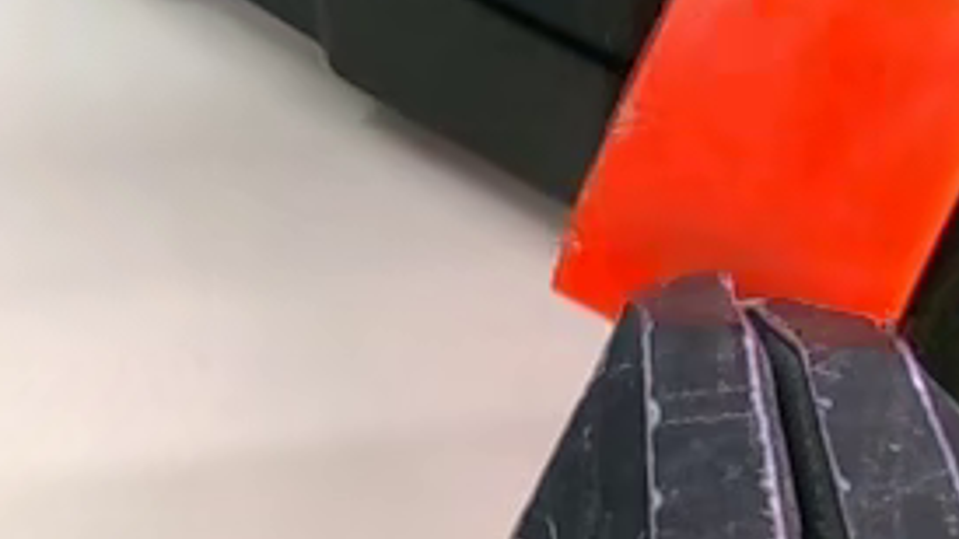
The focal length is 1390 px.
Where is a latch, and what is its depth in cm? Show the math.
Pixel: (810, 117)
Edge pixels: (630, 73), (943, 224)
Size in the image = √((943 - 630)² + (224 - 73)²) = 348 px
True size ≈ 2.6 cm
Depth = focal length × true size / size in the image = 1390 × 2.6 / 348 = 10.4 cm
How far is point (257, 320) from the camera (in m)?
0.143
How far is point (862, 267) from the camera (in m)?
0.102
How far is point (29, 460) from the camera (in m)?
0.130
